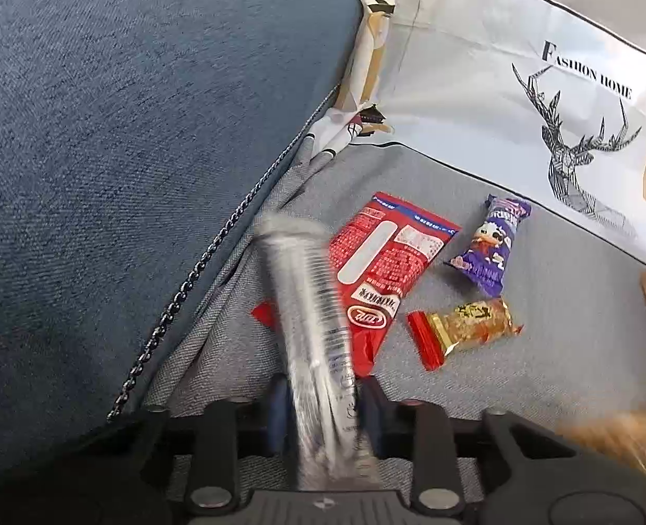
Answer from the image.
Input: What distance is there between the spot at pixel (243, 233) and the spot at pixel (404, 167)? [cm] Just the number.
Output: 16.1
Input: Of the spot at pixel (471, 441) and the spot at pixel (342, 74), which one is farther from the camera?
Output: spot at pixel (342, 74)
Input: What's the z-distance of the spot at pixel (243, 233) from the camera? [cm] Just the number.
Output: 21.6
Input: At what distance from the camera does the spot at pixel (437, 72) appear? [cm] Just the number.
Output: 39.2
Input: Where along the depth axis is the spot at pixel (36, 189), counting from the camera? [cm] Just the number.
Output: 6.6
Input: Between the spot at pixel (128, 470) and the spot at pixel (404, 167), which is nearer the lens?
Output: spot at pixel (128, 470)
